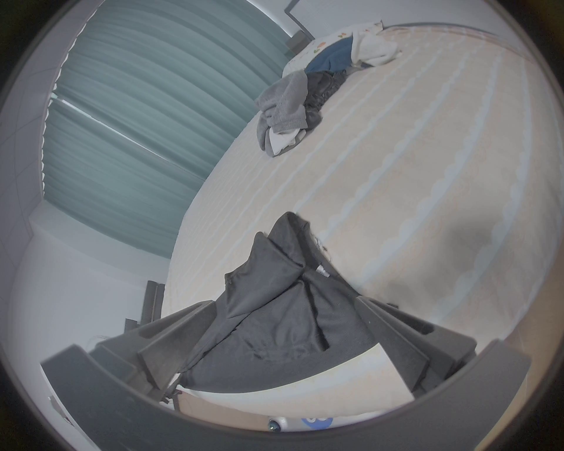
Quick one: depth of the surface at (283, 264)? A rough figure will do.
Answer:
I'd estimate 20 cm.
Quick one: depth of the surface at (372, 285)? A rough figure will do.
Answer:
I'd estimate 13 cm.
Quick one: depth of the surface at (166, 124)? A rough figure will do.
Answer:
I'd estimate 102 cm.
